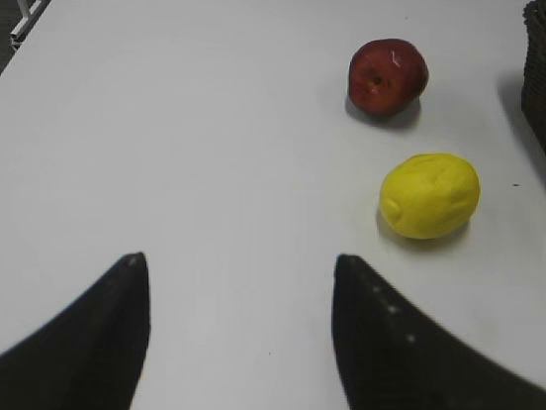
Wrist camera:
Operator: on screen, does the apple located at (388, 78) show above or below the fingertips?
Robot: Above.
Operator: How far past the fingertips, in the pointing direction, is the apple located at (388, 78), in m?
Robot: 0.311 m.
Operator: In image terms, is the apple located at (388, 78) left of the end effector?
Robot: No.
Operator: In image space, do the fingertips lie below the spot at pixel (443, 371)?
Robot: No.
